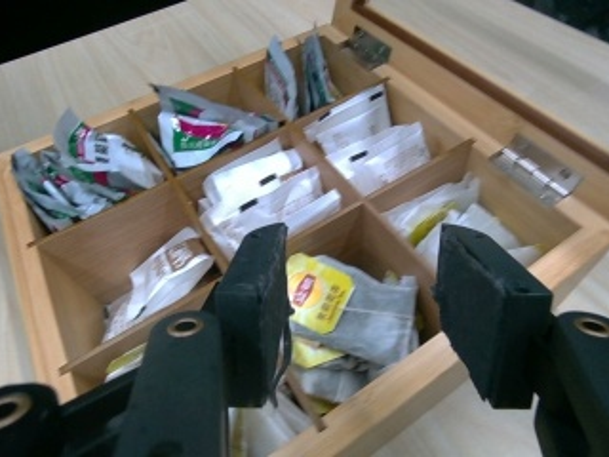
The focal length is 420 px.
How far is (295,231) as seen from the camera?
0.617 feet

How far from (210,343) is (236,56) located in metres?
0.405

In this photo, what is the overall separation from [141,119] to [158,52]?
21.8 cm

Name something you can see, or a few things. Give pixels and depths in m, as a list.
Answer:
- yellow tea bag (324,294): 0.180 m

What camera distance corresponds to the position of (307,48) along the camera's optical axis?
0.263 metres

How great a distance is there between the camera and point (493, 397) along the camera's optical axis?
73 mm

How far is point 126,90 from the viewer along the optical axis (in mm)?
397

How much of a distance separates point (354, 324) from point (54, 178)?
178 mm

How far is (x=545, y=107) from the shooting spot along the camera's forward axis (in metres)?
0.330

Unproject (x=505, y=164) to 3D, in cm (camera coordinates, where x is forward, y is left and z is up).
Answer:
(20.0, -10.0, 3.2)

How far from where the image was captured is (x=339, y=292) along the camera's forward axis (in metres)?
0.179

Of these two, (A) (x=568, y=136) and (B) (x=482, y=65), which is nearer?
(A) (x=568, y=136)

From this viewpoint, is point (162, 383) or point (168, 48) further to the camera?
point (168, 48)

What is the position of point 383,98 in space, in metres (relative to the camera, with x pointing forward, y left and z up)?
(0.245, -0.048, 0.078)

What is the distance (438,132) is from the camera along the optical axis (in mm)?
224

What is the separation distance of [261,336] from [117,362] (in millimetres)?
119

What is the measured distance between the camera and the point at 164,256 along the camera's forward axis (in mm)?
218

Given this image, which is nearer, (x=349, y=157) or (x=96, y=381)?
(x=96, y=381)
